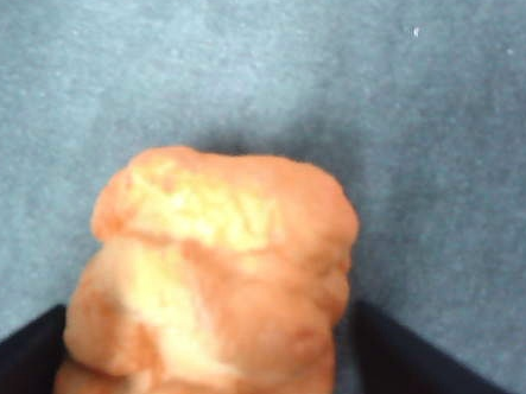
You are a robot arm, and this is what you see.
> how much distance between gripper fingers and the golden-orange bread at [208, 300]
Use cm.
3.1 centimeters
